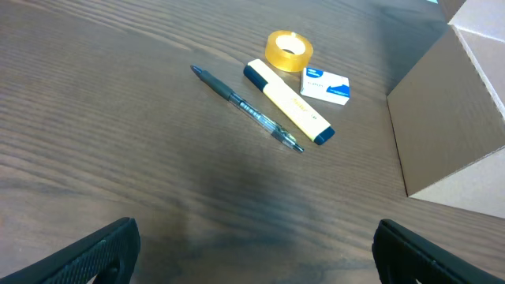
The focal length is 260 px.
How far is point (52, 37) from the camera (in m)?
0.256
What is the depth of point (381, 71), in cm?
34.4
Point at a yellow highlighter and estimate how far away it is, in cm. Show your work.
Position in the image: (301, 113)
Endpoints: (249, 62), (328, 139)
Size in pixels = √((328 − 249)² + (139 − 62)²) = 110 px
True size ≈ 11.6 cm
Depth = focal length × true size / size in pixels = 260 × 11.6 / 110 = 27.4 cm
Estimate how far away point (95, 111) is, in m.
0.221
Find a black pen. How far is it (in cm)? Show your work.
Position in the image: (222, 89)
Endpoints: (192, 65), (302, 151)
Size in pixels = √((302 − 192)² + (151 − 65)²) = 140 px
True size ≈ 14.4 cm
Depth = focal length × true size / size in pixels = 260 × 14.4 / 140 = 26.7 cm
